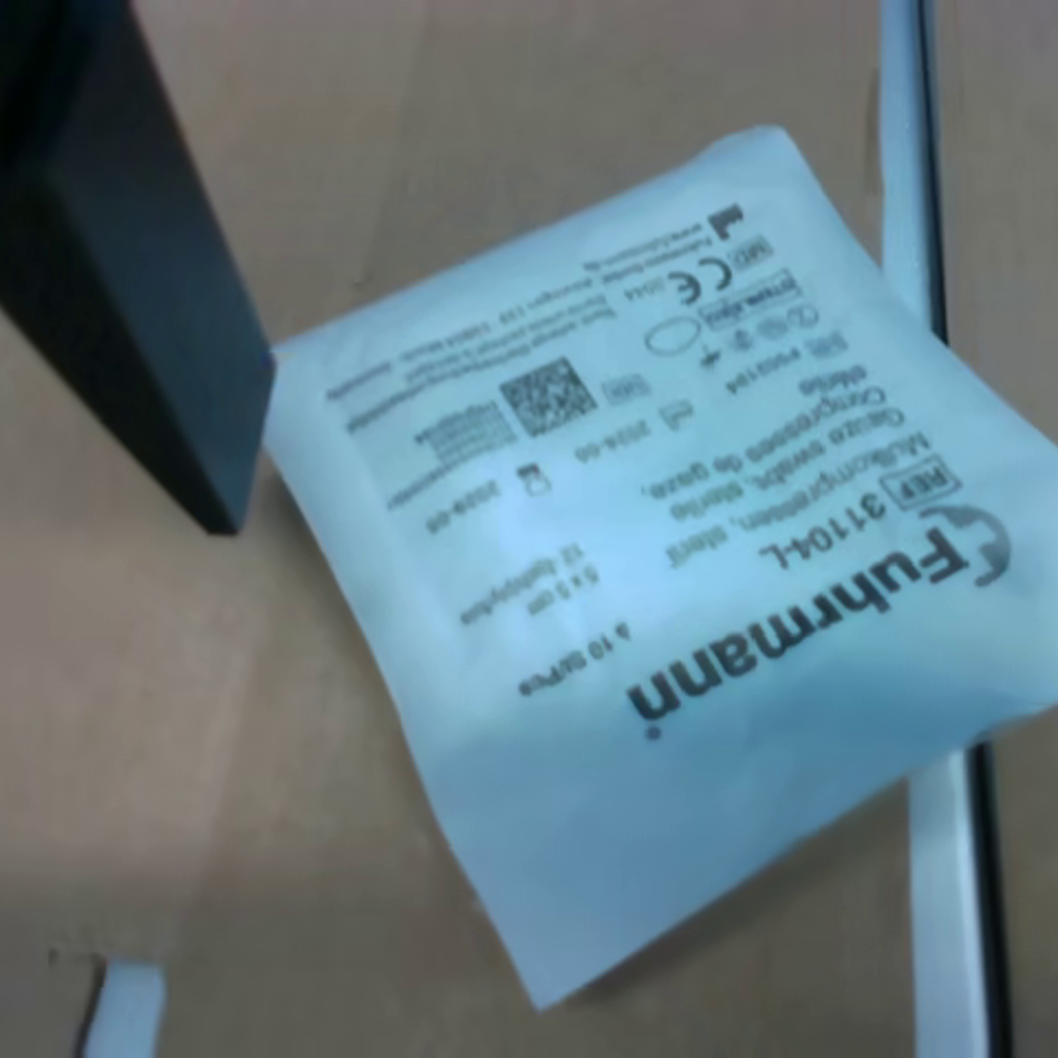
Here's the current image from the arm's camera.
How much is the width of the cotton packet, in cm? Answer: About 7.1 centimeters.
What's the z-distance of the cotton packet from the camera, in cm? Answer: About 13.5 centimeters.
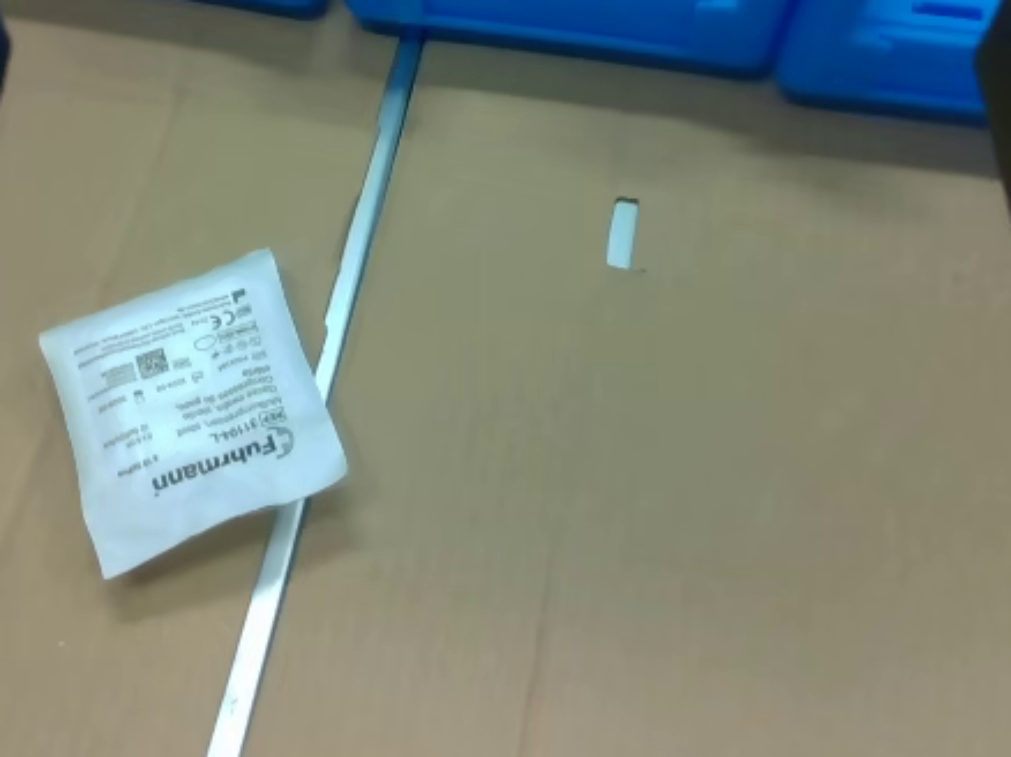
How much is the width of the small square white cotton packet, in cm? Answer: About 7.1 centimeters.
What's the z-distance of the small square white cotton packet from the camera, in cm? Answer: About 40.9 centimeters.
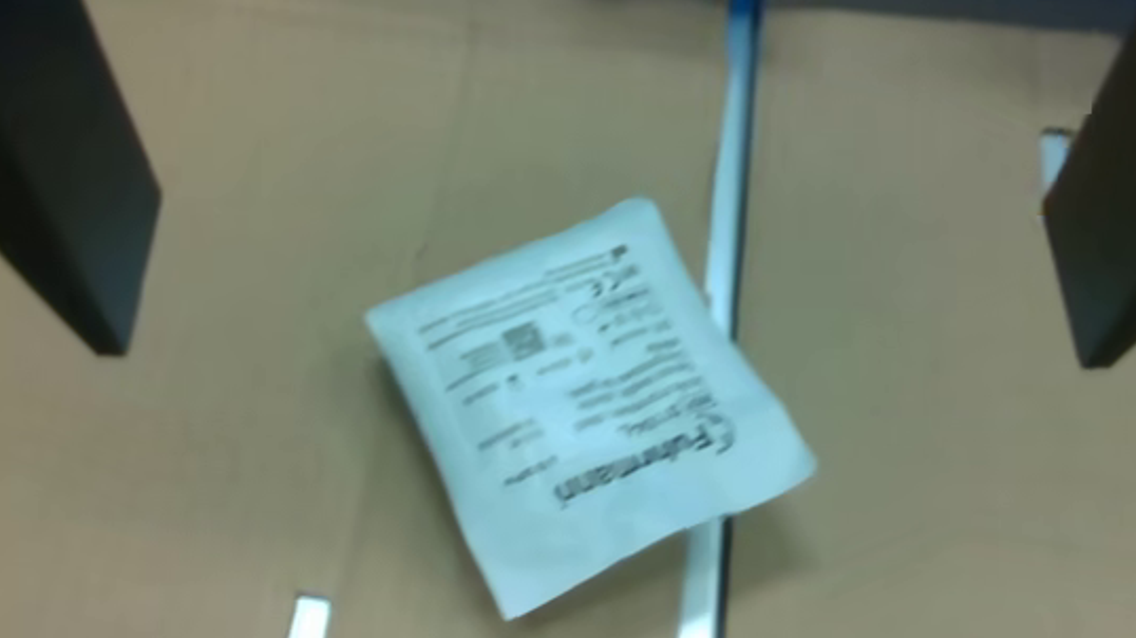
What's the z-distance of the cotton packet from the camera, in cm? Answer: About 28.1 centimeters.
